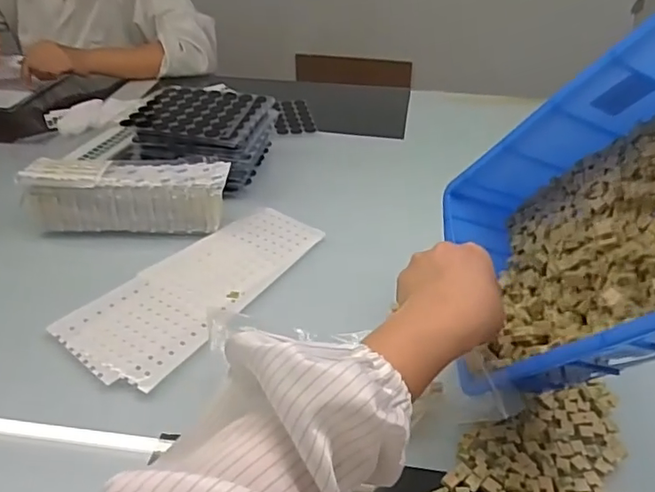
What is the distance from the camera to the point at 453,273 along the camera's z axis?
35.4 cm

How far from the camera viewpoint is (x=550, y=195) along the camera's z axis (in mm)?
503

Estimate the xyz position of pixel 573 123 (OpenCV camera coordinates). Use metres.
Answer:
(0.196, -0.097, 0.441)

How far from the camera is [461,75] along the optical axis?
7.340 ft

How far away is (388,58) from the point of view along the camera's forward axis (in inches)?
88.89

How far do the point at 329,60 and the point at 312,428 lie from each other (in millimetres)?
2184

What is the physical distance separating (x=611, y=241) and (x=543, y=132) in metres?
0.101

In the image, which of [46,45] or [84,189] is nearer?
[84,189]

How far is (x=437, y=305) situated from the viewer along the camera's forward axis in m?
0.317

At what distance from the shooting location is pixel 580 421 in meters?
0.458

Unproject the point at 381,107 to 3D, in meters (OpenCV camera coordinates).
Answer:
(0.096, -0.248, 0.992)

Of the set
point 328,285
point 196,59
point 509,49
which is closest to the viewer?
point 328,285

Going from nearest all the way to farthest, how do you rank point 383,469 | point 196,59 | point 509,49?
point 383,469 < point 196,59 < point 509,49

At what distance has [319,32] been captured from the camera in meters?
2.204

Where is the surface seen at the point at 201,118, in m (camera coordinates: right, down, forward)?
(-0.170, -0.171, 0.745)

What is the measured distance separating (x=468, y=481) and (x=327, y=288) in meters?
0.238

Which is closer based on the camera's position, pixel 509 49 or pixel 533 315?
pixel 533 315

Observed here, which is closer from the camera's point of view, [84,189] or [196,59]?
[84,189]

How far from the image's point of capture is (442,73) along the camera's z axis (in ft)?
7.411

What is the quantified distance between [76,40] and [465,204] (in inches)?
41.03

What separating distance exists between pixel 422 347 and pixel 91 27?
1.181m

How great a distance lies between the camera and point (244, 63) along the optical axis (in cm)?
220.4

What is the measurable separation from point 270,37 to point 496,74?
0.903 meters
